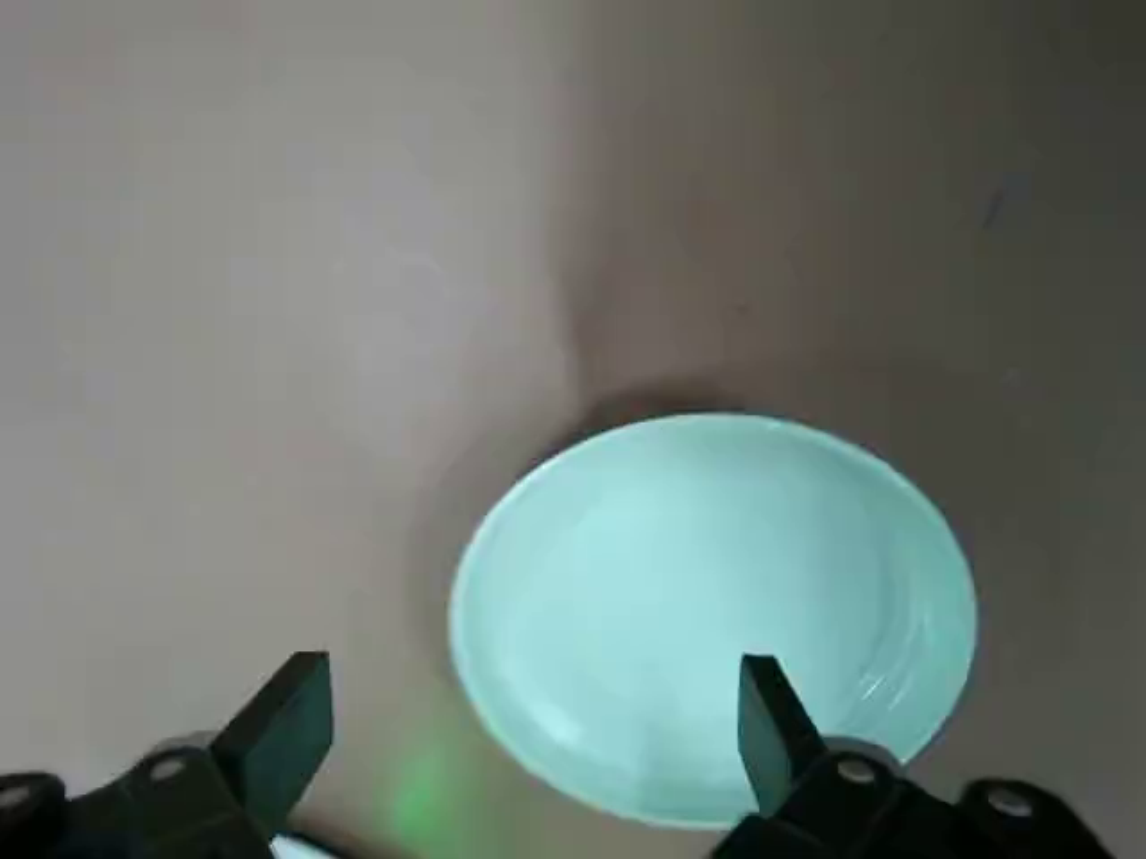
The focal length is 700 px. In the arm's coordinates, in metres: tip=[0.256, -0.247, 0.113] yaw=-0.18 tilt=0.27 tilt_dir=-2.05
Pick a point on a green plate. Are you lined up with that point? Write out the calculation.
Green plate: at (717, 611)
Spot straight below the gripper: (580, 471)
Error right in the picture ≈ 0.054 m
Error up in the picture ≈ -0.070 m
Picture right, in the arm's axes = (cos(yaw), sin(yaw)) = (cos(-0.18), sin(-0.18)) = (0.984, -0.179)
Picture up, in the arm's axes = (-sin(yaw), cos(yaw)) = (0.179, 0.984)
Move = error right * picture right + error up * picture up = 0.054 * (0.984, -0.179) + (-0.070) * (0.179, 0.984) = (0.041, -0.079) m
Target = tip + move = (0.256, -0.247) + (0.041, -0.079) = (0.297, -0.326) m
Distance to move = sqrt(0.041^2 + (-0.079)^2) = 0.089 m
Lined up (within 0.02 m)? 0.089 >= 0.02, so no
